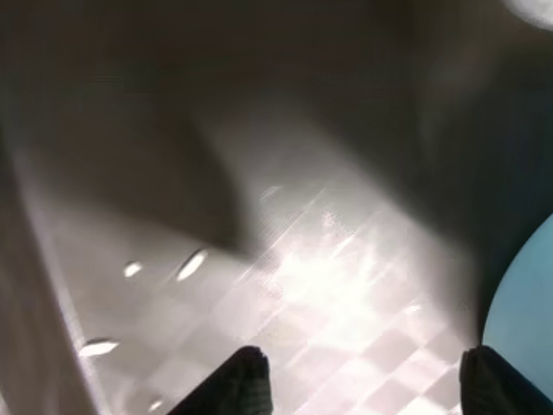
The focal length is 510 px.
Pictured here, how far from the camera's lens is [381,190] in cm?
10.8

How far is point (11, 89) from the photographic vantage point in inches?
3.87

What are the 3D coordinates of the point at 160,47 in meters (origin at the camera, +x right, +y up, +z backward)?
(-0.020, 0.029, -0.095)

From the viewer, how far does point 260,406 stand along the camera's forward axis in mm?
94

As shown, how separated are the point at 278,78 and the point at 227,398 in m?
0.057

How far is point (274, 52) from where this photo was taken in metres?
0.095

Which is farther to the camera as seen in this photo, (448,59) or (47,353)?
(47,353)

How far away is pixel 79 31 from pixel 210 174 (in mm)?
34

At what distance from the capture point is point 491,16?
0.092 meters

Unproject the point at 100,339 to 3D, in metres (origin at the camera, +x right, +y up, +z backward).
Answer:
(-0.039, -0.030, -0.124)

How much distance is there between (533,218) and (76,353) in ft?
0.362

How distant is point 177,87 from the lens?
9.8 centimetres

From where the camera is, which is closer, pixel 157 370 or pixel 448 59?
pixel 448 59

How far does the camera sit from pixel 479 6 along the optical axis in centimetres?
9.1

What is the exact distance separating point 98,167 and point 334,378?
0.251 ft

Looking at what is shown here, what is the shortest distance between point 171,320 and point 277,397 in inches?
1.39

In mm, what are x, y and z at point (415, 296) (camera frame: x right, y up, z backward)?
(34, -22, -121)

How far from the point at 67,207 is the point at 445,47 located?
3.21 inches

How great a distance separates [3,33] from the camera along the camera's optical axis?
0.094 meters

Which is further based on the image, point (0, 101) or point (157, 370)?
point (157, 370)

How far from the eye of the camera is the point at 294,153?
0.341ft
